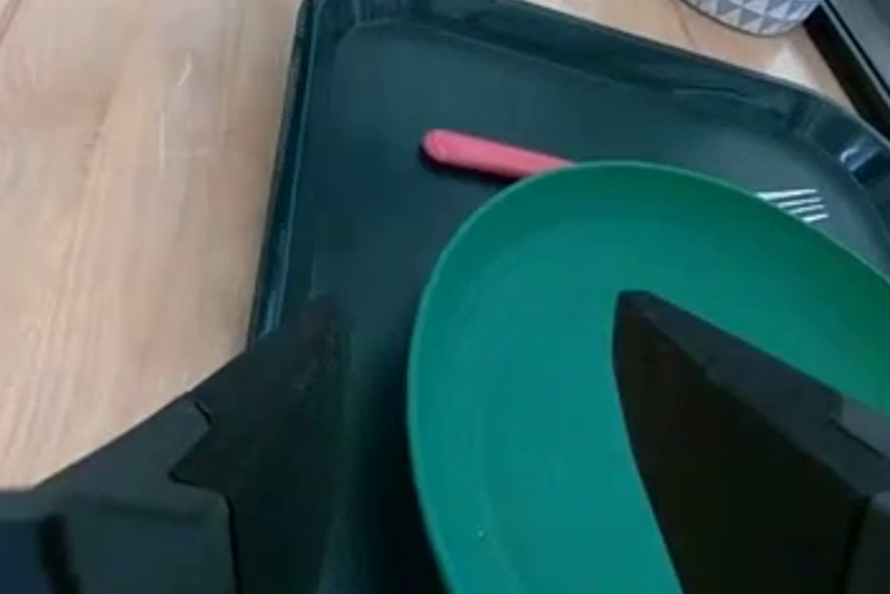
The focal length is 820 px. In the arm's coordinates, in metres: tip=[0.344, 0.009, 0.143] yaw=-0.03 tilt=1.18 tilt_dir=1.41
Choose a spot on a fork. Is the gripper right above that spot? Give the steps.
Fork: pixel (466, 152)
Going straight down, the gripper lands: below the image
Error right in the image ≈ 0.061 m
Error up in the image ≈ 0.202 m
Image right, in the arm's axes = (cos(yaw), sin(yaw)) = (cos(-0.03), sin(-0.03)) = (1.000, -0.030)
Image up, in the arm's axes = (-sin(yaw), cos(yaw)) = (0.030, 1.000)
Move = error right * image right + error up * image up = 0.061 * (1.000, -0.030) + 0.202 * (0.030, 1.000) = (0.067, 0.200) m
Goal = tip + move = (0.344, 0.009) + (0.067, 0.200) = (0.411, 0.209) m
Length of the move = sqrt(0.067^2 + 0.200^2) = 0.211 m
Lined up (within 0.02 m)? 0.211 >= 0.02, so no
